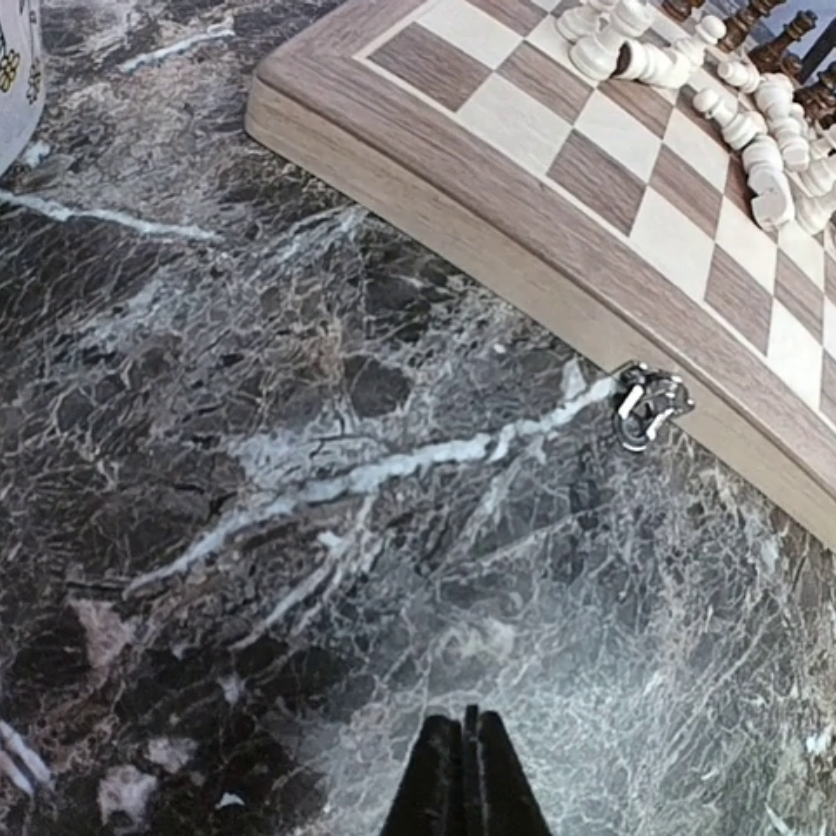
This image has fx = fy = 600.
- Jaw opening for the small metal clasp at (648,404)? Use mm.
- 23 mm
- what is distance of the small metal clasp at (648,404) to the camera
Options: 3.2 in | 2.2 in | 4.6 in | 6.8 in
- 6.8 in
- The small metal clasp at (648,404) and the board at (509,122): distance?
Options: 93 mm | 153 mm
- 93 mm
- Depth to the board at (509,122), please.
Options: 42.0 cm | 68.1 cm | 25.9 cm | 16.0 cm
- 16.0 cm
